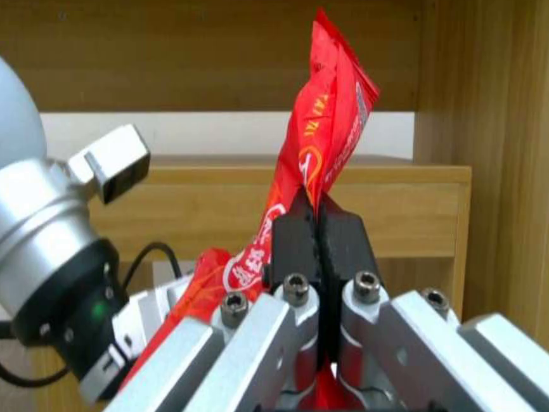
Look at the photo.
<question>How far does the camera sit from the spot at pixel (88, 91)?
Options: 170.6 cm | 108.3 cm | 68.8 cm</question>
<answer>68.8 cm</answer>
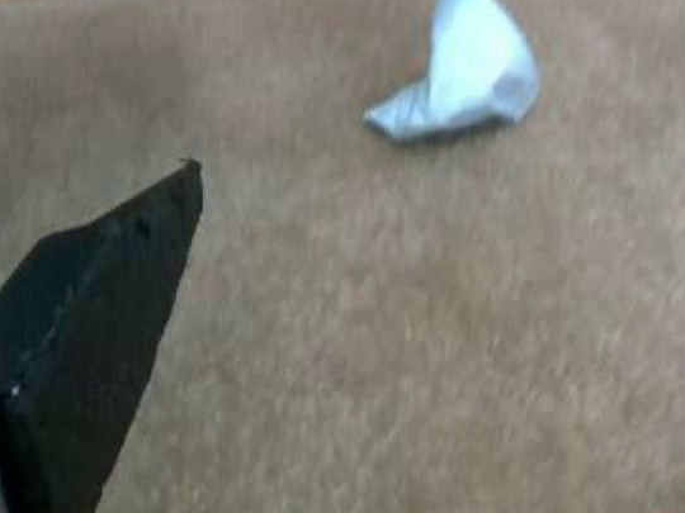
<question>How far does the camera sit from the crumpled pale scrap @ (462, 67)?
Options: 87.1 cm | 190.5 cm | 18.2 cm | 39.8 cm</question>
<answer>39.8 cm</answer>
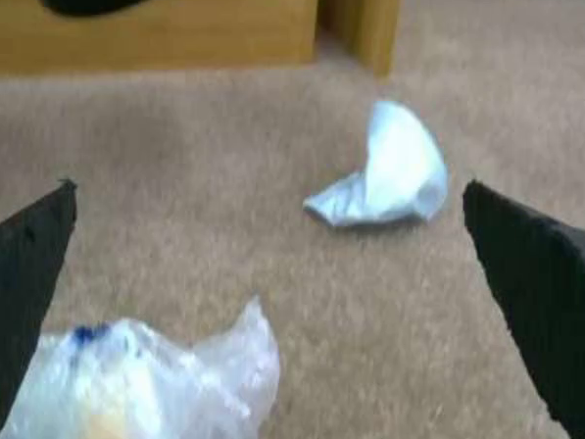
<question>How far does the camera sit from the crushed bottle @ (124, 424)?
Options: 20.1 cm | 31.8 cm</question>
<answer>20.1 cm</answer>
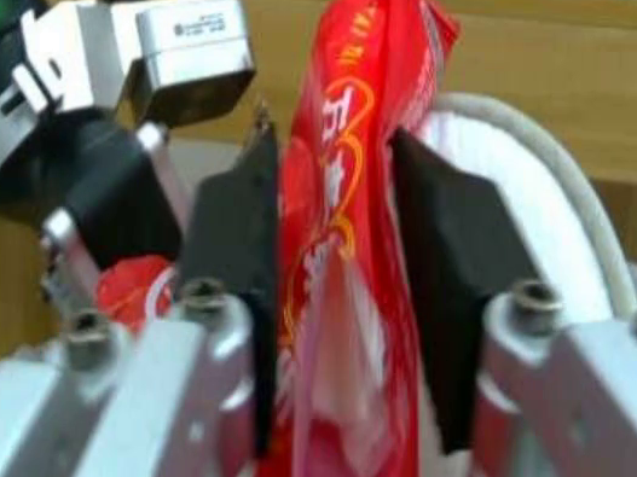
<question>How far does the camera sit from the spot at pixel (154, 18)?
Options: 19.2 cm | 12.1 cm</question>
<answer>19.2 cm</answer>
